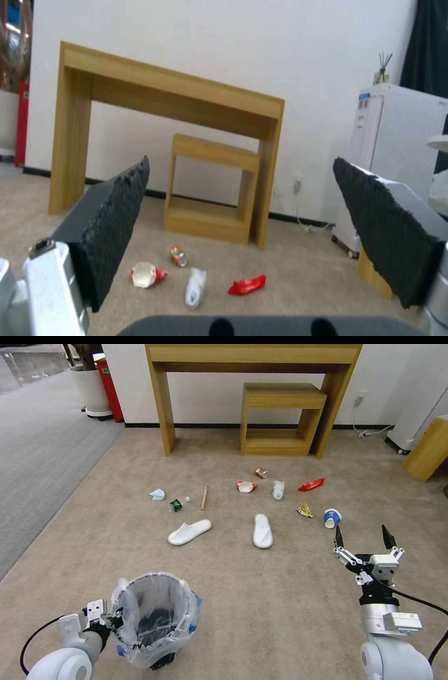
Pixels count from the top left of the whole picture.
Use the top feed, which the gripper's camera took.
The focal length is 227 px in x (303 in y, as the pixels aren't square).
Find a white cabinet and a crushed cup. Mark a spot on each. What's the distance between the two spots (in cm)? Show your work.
White cabinet: at (392, 154), depth ≈ 163.2 cm
Crushed cup: at (145, 275), depth ≈ 97.2 cm
Offset in the image plane ≈ 161.5 cm
Depth offset = 163.2 - 97.2 = 66.0 cm
Total distance = √(offset in the image plane² + depth offset²) = √(161.5² + 66.0²) = 174.5 cm
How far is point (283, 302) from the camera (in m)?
1.07
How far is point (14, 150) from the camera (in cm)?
202.2
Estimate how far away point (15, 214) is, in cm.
126.5
